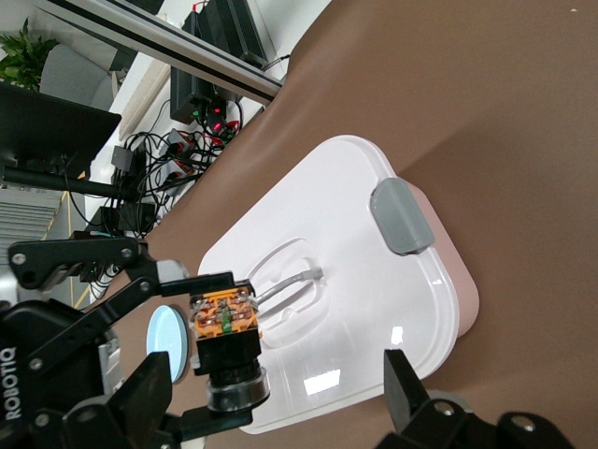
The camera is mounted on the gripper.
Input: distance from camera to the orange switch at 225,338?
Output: 0.20 metres or so.
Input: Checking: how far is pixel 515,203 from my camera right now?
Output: Close to 0.38 metres.
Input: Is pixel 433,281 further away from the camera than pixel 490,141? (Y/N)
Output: N.
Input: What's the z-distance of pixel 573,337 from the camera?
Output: 0.33 metres, roughly.
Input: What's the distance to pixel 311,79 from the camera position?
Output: 0.60 metres or so.
